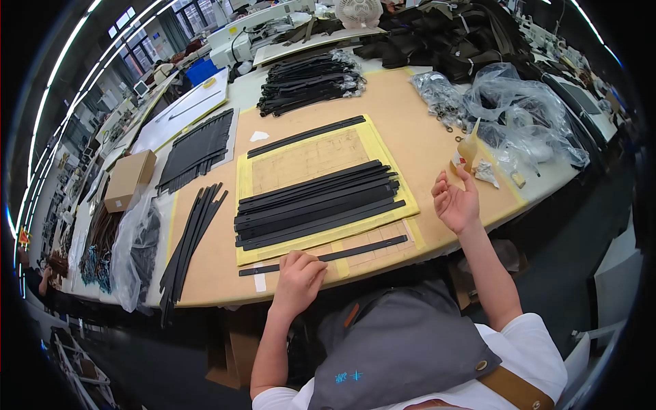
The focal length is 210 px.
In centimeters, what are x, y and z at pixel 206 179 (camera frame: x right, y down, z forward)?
(-44.8, -7.7, 66.3)

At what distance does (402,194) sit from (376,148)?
173 millimetres

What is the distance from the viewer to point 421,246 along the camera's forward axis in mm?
421

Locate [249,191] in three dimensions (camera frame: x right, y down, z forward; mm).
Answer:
(-236, -29, 584)

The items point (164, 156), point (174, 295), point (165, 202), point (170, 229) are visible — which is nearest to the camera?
point (174, 295)

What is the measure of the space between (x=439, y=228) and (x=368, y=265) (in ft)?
0.610

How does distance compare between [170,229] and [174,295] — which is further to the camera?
[170,229]

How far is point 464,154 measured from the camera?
1.443 feet

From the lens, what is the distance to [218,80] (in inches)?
41.52

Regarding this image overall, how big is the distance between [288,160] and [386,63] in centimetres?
68.2

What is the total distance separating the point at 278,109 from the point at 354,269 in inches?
25.71

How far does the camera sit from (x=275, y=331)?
324mm

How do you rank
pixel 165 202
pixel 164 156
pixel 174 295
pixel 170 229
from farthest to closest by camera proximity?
1. pixel 164 156
2. pixel 165 202
3. pixel 170 229
4. pixel 174 295

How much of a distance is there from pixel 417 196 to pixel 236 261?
48.6cm

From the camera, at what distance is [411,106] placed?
669 millimetres

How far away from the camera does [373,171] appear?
531 millimetres

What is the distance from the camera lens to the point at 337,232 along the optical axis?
0.474m

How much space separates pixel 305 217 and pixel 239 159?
0.353 metres

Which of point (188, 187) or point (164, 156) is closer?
point (188, 187)

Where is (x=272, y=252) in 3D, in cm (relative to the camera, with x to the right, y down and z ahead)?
(-13.7, 12.0, 47.2)

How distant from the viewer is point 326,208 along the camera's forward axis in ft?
1.626

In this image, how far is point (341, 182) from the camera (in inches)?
20.68
